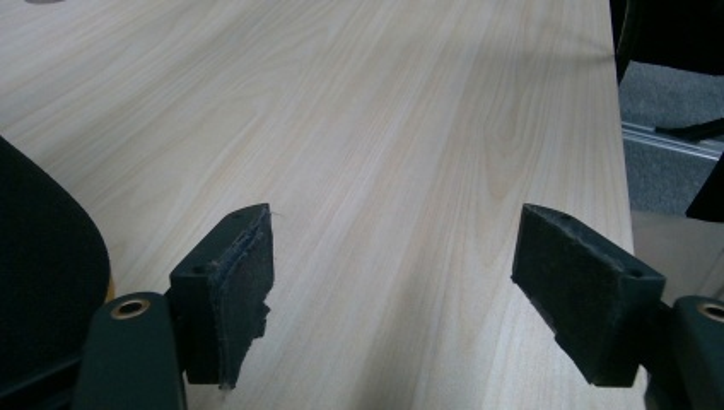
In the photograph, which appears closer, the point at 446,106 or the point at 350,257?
the point at 350,257

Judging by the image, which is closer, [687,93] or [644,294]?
[644,294]

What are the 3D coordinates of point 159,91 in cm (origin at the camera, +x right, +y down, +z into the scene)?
(-14.4, -8.1, 26.3)

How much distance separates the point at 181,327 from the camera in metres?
0.07

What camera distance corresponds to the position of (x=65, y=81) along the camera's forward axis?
0.27 metres

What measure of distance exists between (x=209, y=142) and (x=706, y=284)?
37.7cm

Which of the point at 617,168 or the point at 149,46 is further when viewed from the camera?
the point at 149,46

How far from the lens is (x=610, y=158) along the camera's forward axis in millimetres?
225

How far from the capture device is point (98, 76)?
274 mm

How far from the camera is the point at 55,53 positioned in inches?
11.50

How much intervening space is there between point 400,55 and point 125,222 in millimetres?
226

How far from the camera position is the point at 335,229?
189 mm

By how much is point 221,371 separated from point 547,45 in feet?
1.13

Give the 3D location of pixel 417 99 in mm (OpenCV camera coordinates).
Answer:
(39, -74, 259)

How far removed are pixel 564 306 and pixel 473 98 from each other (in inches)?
8.33

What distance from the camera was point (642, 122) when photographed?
130.8 cm

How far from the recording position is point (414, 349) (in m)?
0.15
